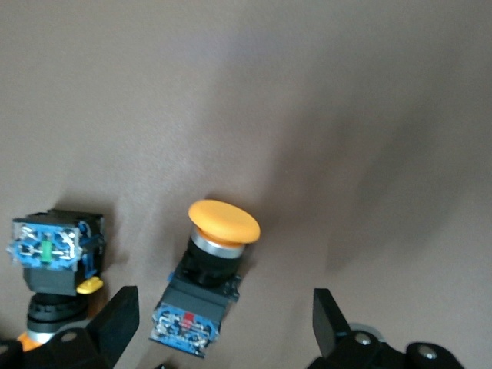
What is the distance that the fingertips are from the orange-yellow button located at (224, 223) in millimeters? 46
